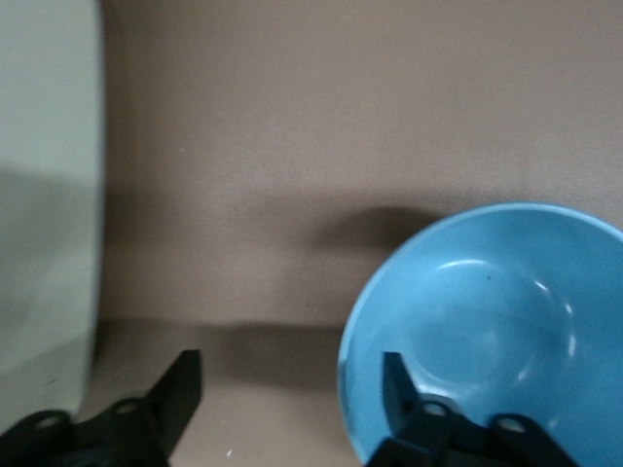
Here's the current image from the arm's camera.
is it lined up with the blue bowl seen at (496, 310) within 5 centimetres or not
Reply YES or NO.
NO

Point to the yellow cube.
Not in this picture

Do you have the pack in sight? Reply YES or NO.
NO

